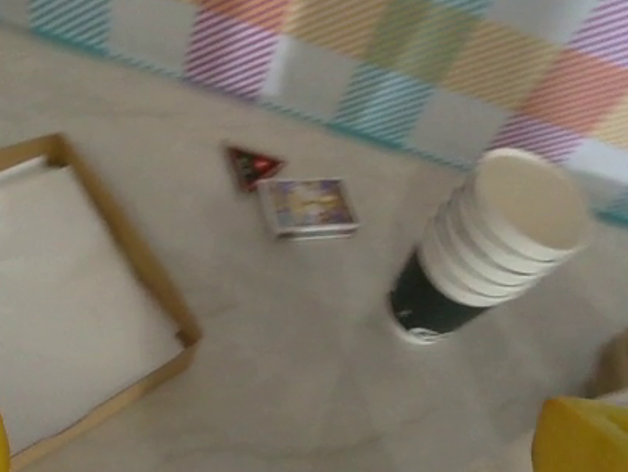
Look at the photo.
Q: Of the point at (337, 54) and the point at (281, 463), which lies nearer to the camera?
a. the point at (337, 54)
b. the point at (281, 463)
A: b
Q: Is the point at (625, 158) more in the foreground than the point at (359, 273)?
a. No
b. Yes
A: a
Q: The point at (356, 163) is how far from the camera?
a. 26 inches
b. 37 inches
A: a
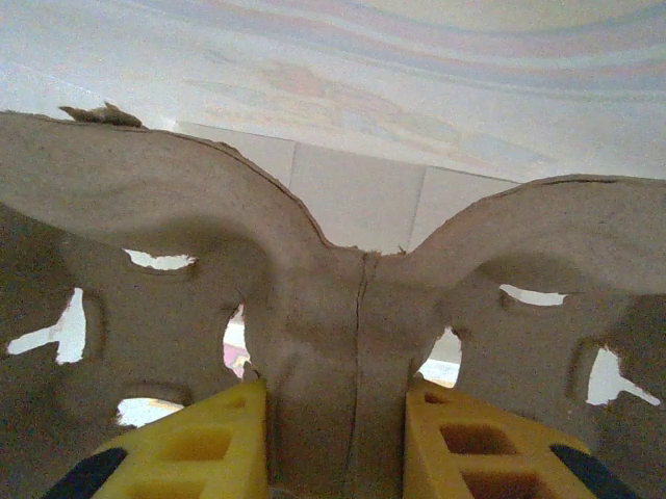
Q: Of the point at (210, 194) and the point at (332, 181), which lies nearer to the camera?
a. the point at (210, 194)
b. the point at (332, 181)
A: a
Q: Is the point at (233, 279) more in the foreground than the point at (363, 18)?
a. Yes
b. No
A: a
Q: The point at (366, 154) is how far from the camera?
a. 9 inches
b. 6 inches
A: a
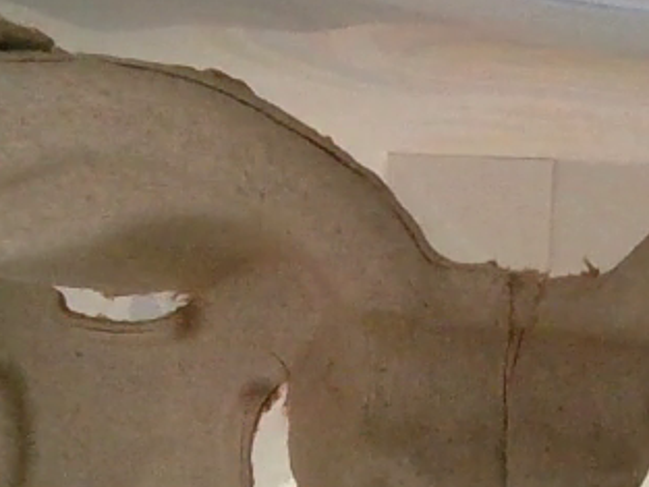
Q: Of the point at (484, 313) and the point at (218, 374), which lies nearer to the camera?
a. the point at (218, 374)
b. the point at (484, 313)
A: b
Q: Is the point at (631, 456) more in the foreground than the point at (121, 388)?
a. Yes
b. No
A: a
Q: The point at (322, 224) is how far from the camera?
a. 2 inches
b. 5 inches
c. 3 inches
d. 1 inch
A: c
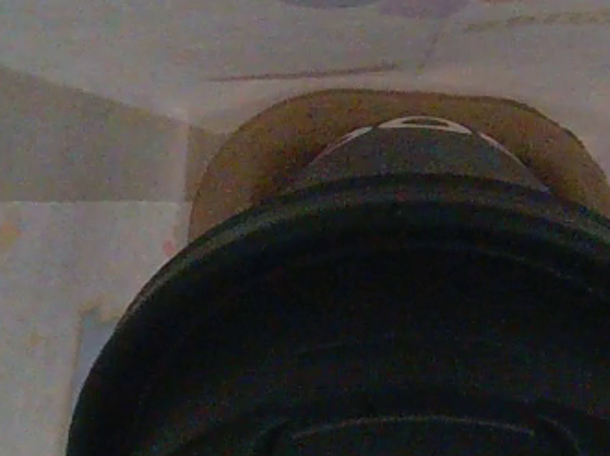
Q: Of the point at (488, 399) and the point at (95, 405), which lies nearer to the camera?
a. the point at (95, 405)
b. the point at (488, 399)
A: b
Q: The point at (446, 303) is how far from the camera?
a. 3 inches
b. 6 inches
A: a
